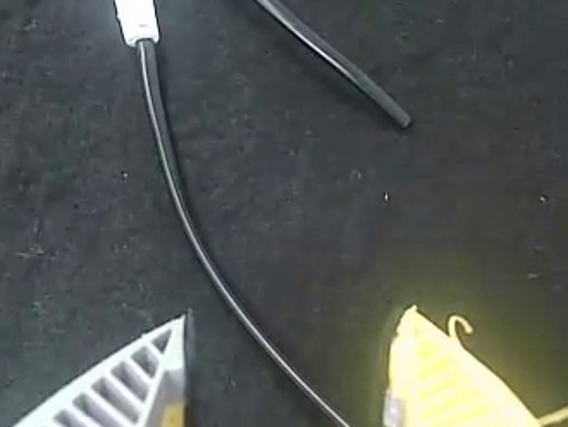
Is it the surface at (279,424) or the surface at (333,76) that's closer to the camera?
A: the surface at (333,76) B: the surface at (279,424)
B
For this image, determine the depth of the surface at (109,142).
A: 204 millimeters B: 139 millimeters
A
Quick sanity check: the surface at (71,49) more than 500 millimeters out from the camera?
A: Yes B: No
B
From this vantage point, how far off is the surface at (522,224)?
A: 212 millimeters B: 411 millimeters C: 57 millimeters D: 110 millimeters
A
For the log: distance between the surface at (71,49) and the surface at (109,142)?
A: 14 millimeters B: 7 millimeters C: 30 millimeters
C
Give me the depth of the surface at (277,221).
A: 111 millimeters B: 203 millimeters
B
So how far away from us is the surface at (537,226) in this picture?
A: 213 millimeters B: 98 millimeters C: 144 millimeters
A
